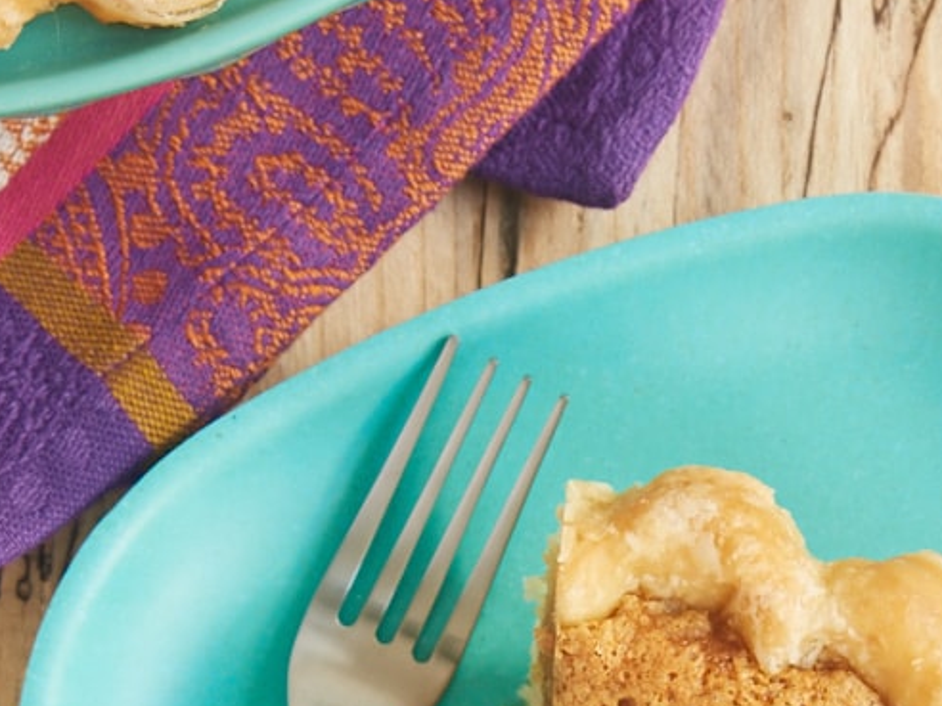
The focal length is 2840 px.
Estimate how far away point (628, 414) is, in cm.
43.3
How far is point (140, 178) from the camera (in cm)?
42.2
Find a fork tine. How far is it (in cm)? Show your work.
Position in the image: (381, 490)
Edges: (324, 609), (456, 337)
Size in the image = √((456 - 324)² + (609 - 337)²) = 302 px
Real size ≈ 4.5 cm
Distance from the camera = focal length · real size / size in the image = 2840 · 4.5 / 302 = 42.3 cm
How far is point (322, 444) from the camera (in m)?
0.427
